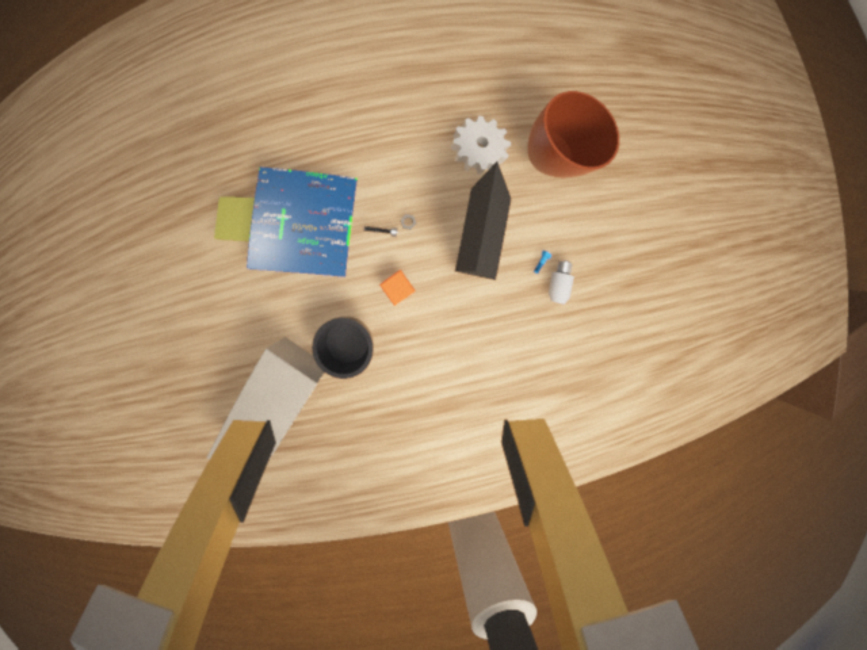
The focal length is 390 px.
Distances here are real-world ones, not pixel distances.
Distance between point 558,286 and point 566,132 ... 16 centimetres
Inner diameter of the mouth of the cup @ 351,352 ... 4 centimetres
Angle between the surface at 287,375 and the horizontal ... 1 deg
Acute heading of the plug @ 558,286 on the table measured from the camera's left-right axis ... 79 deg
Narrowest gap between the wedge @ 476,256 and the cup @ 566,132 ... 4 centimetres
